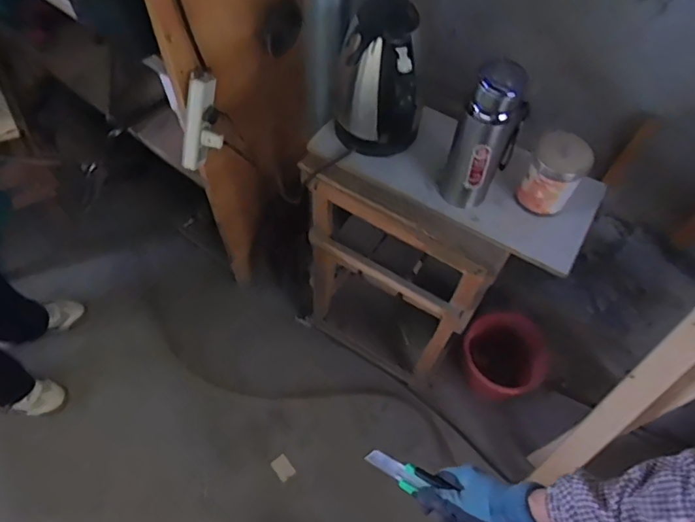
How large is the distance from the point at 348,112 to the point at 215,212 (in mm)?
532

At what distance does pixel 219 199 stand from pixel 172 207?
15.39 inches

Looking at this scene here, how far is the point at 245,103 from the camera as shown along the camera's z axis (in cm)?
106.1

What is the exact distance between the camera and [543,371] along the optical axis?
1.41 metres

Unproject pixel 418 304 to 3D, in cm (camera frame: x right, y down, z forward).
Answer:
(14.3, 8.8, 99.7)

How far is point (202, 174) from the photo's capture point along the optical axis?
1.13m

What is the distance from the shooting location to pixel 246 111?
3.497ft

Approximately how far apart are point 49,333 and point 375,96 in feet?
3.83

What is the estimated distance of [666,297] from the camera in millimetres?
1183

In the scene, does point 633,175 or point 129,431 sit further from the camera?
point 129,431

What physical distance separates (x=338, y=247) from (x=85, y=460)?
89.2cm

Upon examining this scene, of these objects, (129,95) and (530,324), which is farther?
(530,324)

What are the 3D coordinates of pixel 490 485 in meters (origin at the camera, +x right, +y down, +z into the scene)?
(0.152, 0.238, 0.525)

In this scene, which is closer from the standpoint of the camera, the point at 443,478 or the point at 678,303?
the point at 443,478

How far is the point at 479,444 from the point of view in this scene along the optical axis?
1343 mm

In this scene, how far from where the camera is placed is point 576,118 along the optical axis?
101.5 centimetres

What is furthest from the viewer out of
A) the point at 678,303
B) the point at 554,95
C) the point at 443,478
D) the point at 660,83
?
the point at 678,303

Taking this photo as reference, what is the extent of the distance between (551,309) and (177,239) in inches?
43.76

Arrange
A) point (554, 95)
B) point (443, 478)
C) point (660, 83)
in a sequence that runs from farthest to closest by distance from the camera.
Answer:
point (554, 95)
point (660, 83)
point (443, 478)

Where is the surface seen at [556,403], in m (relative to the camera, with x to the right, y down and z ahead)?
(0.588, 0.399, 1.390)

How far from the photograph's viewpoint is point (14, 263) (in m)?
1.46

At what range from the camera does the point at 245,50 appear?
100.1 centimetres

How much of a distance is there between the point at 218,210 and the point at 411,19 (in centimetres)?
69.0
